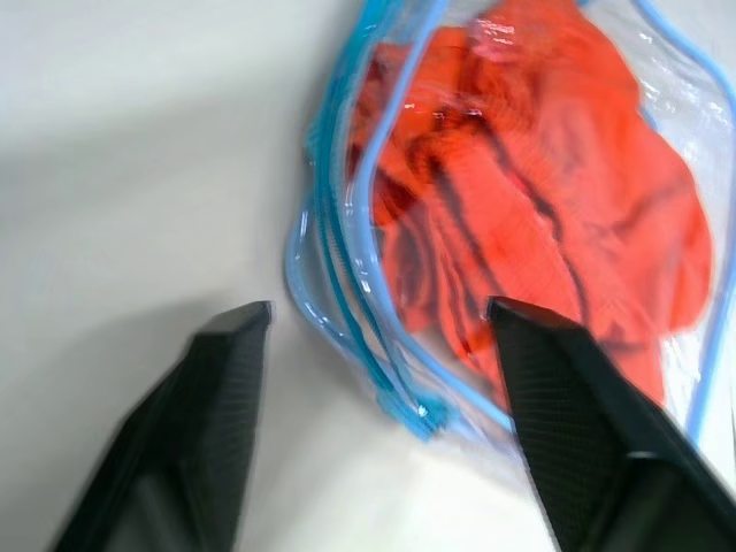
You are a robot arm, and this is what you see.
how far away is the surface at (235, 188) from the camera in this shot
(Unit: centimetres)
13.4 cm.
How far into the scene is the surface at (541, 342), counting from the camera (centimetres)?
7.9 cm.
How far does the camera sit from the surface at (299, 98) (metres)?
0.152 m.
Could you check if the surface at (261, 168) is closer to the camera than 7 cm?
No.
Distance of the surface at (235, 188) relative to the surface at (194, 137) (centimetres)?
1.8 cm.
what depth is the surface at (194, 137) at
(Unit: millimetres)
132 mm.
